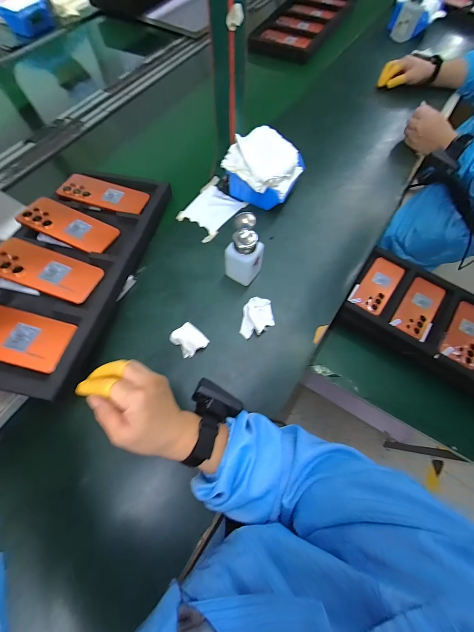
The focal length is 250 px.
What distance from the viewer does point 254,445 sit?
30.2 cm

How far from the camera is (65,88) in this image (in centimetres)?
130.8

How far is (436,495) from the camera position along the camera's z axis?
1088 mm

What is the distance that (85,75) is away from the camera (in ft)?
4.256

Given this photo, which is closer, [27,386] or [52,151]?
[27,386]

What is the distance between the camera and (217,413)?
33.7 cm

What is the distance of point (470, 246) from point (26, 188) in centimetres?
113.8

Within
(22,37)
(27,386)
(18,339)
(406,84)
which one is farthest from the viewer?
(22,37)

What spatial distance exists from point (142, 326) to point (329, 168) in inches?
22.55

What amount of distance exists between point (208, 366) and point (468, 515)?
133.1 centimetres

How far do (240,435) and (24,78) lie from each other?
1882 millimetres

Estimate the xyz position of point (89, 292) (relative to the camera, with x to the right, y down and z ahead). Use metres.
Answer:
(-0.246, -0.039, 0.419)

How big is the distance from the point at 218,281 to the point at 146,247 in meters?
0.161

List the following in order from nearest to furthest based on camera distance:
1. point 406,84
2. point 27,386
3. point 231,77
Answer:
point 27,386, point 231,77, point 406,84

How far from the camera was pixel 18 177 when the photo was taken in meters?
0.609

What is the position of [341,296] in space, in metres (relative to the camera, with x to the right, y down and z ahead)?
(0.195, -0.036, 0.469)

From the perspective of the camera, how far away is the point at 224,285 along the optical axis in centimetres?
48.8

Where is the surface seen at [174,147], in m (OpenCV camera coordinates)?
(-0.173, -0.466, 0.693)

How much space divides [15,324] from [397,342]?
0.793 metres

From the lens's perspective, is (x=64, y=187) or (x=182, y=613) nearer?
(x=182, y=613)

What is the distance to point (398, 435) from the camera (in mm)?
956

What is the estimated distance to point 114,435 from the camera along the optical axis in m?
0.279

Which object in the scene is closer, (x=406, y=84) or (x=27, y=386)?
(x=27, y=386)
